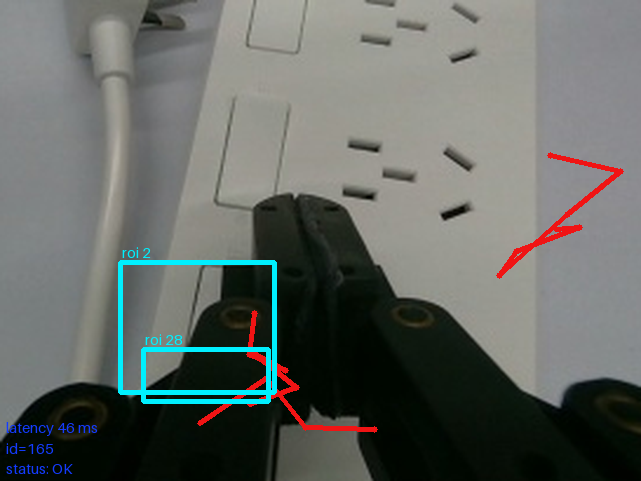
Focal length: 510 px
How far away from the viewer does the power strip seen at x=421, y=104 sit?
0.135 m

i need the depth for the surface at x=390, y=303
0.079 m

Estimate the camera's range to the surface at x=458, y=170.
0.131 m

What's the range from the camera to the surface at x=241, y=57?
0.132 m

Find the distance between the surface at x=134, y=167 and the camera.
0.145 m

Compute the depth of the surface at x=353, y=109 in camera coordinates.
0.132 m

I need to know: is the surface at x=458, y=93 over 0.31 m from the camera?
no

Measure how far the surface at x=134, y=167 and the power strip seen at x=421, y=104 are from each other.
0.082 m

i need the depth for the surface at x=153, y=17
0.151 m

